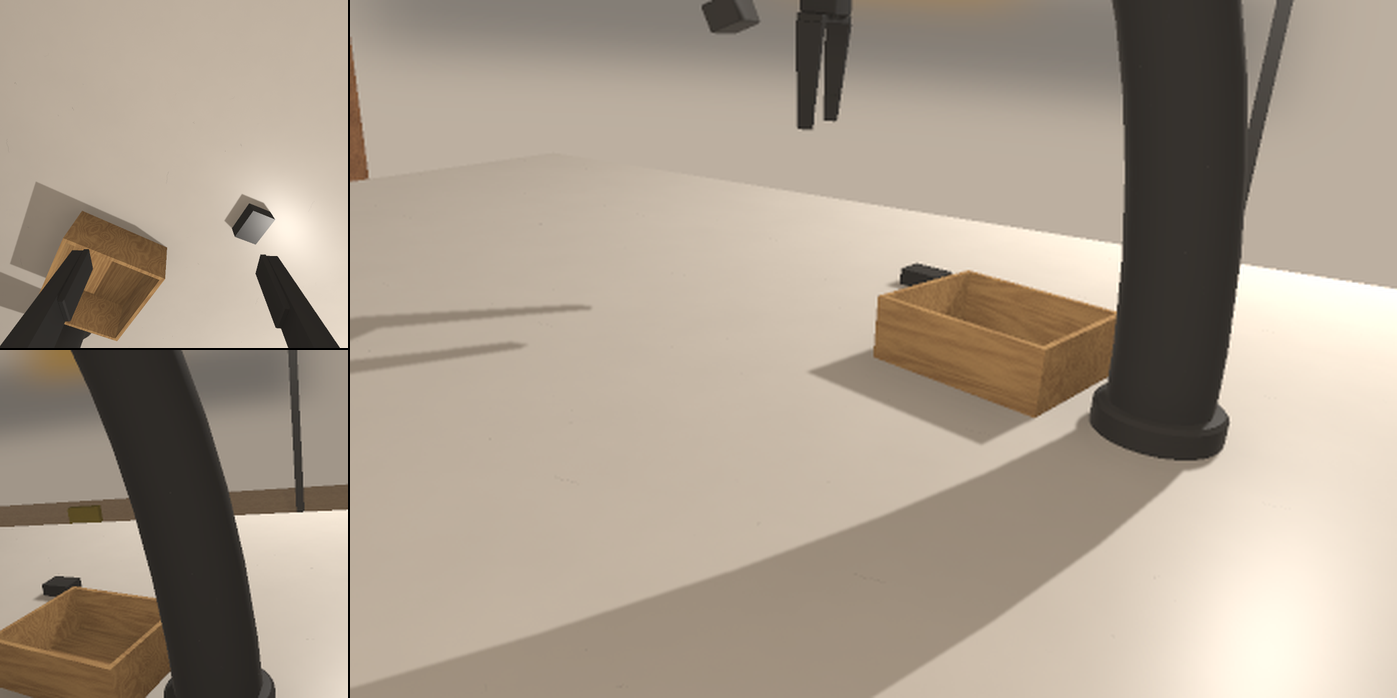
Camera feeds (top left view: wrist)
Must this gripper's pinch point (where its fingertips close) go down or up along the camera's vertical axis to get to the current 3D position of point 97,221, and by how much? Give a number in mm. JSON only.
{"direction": "down", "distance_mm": 22}

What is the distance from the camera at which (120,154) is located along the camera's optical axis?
0.244m

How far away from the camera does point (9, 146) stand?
0.242 m

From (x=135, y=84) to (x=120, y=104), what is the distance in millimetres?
25

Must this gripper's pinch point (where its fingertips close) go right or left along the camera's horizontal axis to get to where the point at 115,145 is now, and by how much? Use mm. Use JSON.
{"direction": "left", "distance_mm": 65}

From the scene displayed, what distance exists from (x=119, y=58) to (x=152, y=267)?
22.8 centimetres

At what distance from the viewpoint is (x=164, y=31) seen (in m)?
0.194

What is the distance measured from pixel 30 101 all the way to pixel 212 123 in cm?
18.8

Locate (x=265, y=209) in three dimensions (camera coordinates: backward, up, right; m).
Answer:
(-0.271, -0.044, 0.114)

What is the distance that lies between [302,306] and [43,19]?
0.879ft

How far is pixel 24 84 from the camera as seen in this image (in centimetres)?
21.5

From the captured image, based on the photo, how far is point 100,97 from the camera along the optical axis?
8.61 inches

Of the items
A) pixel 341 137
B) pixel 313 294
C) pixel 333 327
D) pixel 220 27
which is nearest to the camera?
pixel 220 27

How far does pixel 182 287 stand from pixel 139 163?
21.2cm

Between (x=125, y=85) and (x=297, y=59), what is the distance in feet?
0.539

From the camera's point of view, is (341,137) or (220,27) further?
(341,137)

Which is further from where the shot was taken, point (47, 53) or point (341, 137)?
point (341, 137)

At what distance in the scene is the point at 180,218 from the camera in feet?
0.918

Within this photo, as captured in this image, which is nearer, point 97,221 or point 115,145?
point 115,145

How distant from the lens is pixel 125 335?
1.279 ft

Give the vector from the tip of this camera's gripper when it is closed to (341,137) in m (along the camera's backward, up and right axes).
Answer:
(-0.136, 0.078, 0.179)

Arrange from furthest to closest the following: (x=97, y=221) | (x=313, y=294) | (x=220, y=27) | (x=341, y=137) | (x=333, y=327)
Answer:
(x=333, y=327) → (x=313, y=294) → (x=97, y=221) → (x=341, y=137) → (x=220, y=27)

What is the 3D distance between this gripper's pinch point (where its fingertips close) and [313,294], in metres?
0.356

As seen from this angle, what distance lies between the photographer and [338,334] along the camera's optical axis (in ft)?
1.237

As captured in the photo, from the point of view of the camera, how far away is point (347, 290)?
0.331 m

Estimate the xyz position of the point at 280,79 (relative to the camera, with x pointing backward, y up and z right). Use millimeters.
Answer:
(-209, 91, 103)

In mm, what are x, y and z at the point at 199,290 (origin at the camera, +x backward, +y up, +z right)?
(-336, -181, 39)
